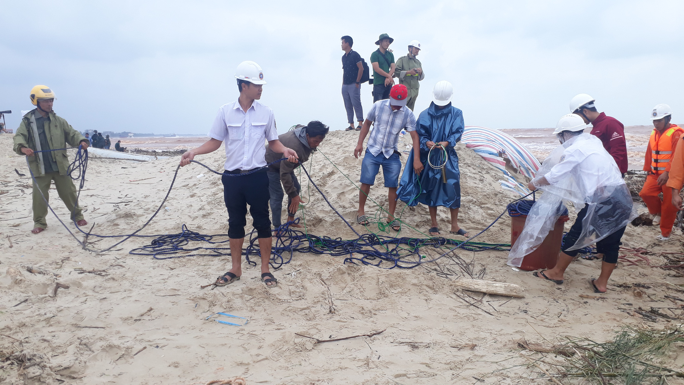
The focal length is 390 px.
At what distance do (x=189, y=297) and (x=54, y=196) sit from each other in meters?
5.46

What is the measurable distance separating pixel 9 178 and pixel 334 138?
6.68m

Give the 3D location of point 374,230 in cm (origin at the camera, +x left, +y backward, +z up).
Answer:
(-41, -496, -48)

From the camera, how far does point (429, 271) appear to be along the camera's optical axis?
365cm

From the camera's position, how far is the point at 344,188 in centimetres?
594

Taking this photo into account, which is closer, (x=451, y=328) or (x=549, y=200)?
(x=451, y=328)

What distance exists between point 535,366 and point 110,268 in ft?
11.6

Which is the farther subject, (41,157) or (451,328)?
(41,157)

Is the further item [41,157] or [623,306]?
[41,157]

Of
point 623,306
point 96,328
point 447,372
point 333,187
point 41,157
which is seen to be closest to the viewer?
point 447,372

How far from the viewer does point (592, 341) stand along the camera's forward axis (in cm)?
224

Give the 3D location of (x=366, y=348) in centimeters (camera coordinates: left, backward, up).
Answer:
(-15, -235, -94)

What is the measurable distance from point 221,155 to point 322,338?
8151 mm

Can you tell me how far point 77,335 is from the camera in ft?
8.01

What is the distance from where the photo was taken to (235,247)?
3236 millimetres

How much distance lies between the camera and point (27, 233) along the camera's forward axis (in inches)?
186

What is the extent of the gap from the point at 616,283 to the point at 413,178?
2.28m

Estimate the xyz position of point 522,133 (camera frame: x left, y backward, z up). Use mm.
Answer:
(-13595, -29328, 4399)

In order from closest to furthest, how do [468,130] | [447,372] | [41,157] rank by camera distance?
[447,372] → [41,157] → [468,130]

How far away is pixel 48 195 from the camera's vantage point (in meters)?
4.90

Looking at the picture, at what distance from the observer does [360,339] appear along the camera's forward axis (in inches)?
96.7

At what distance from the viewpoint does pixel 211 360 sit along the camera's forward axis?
2.23 metres

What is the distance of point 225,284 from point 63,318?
1.09 m
